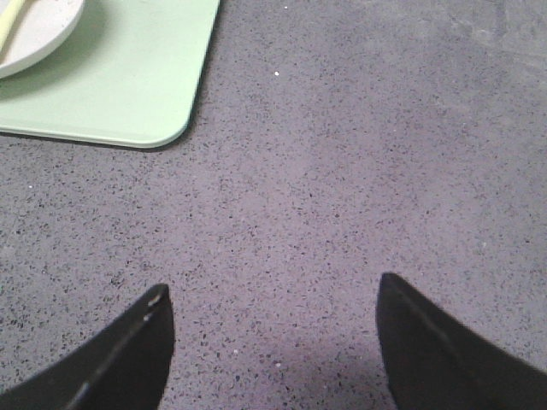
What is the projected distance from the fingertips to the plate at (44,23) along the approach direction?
33.3 cm
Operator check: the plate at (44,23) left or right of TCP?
Left
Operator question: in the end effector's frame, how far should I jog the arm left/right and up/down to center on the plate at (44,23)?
21.9 cm to the left and 8.2 cm up
